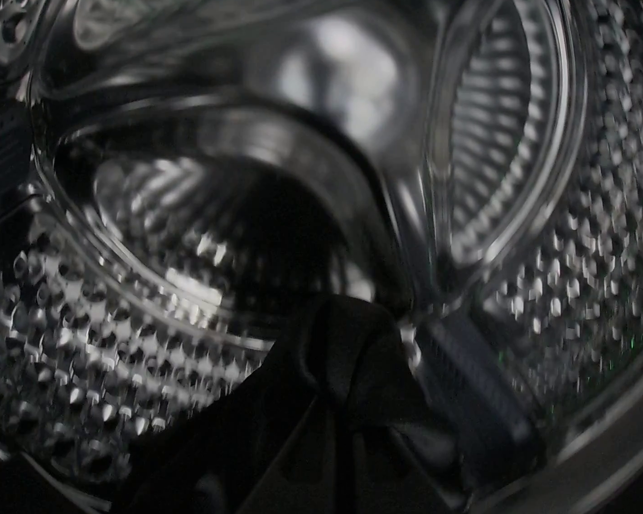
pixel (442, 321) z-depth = 24 centimetres
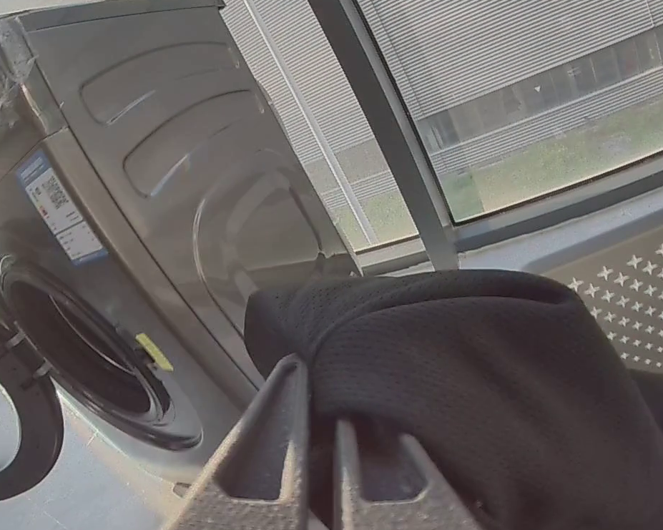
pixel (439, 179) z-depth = 102 centimetres
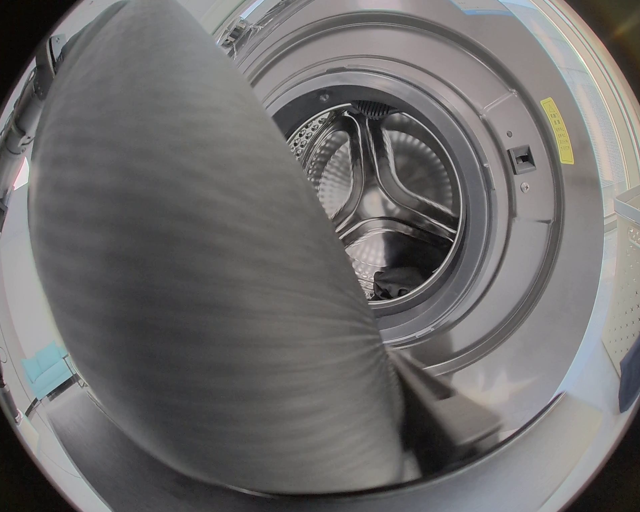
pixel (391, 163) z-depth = 36 centimetres
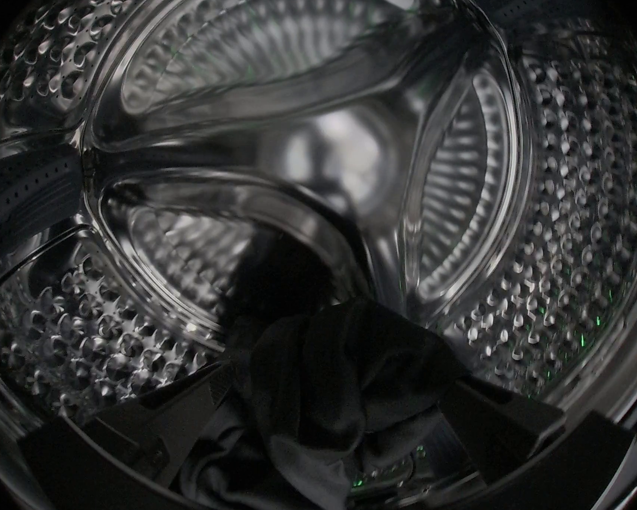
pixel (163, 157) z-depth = 12 centimetres
